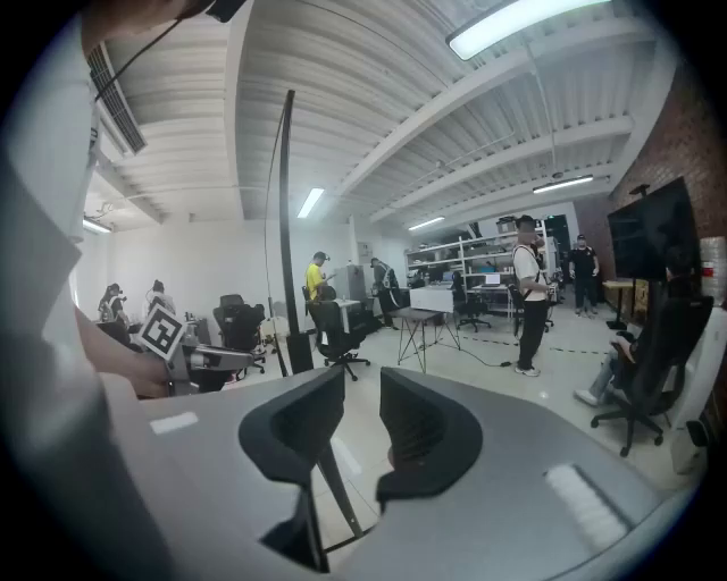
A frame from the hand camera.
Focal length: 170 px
So how far away from us is the surface at (348, 326) in this picture? Tell me briefly. Answer: Approximately 3.2 m.
The surface at (332, 251) to the surface at (407, 240), how far? Tell me briefly. Answer: Estimated: 2.6 m.
distance from camera to the surface at (394, 132)? Tell me briefly. Answer: Its depth is about 1.5 m.
Please report how much more distance separates the camera from the surface at (407, 240) than from the surface at (364, 247). Tell me briefly. Answer: It's 1.0 m farther away.
how far away is the surface at (429, 328) from the camera in this shot
Tell me briefly. Answer: I'd estimate 3.4 m.
